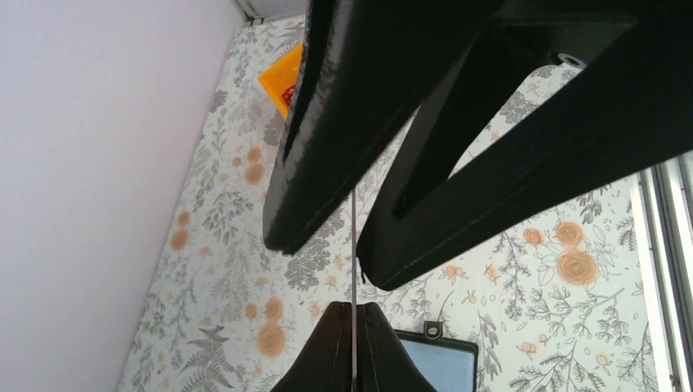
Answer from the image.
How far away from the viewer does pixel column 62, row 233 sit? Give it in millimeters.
~487 mm.

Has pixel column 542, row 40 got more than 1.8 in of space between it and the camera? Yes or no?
Yes.

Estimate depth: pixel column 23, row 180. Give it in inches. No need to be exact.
~18 in.

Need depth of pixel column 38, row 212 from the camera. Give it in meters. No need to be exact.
~0.46 m.

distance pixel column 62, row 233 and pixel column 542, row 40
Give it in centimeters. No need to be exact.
~61 cm.

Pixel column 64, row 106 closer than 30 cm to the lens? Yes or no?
No.

